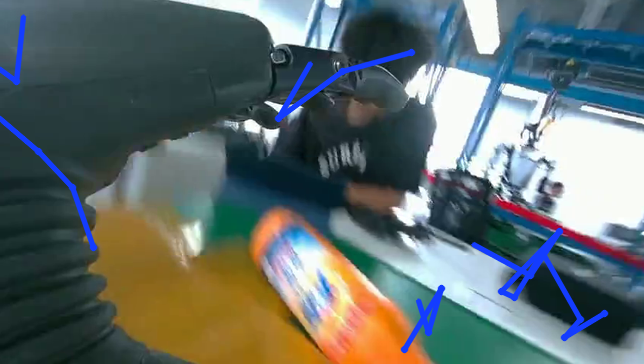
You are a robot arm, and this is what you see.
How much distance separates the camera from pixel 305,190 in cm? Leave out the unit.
69.7

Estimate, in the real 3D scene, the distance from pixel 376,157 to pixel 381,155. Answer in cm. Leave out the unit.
1.4

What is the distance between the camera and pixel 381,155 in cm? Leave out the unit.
87.5

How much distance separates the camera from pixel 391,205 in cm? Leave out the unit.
85.5

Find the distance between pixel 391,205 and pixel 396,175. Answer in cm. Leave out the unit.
8.4

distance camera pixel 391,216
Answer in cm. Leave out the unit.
84.4

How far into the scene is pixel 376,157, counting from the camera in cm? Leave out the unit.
87.8

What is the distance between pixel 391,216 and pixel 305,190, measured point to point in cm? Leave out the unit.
26.8

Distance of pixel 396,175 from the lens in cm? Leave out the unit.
88.5

